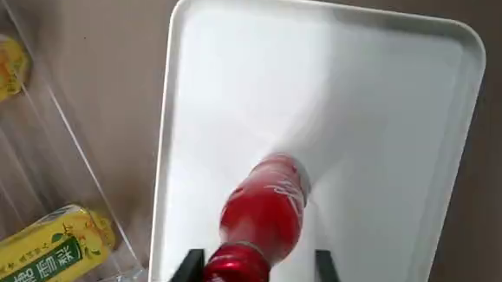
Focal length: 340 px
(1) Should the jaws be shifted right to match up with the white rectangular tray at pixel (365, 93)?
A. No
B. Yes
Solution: B. Yes
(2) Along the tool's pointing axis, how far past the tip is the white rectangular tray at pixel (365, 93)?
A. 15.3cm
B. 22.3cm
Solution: A. 15.3cm
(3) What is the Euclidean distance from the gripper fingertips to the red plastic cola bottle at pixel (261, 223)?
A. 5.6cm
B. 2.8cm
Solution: B. 2.8cm
